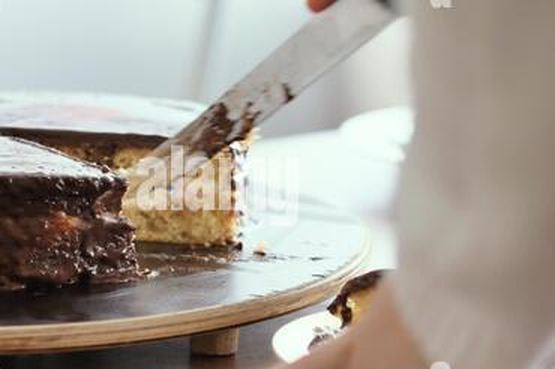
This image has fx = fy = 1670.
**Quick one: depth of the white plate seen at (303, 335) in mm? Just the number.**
894

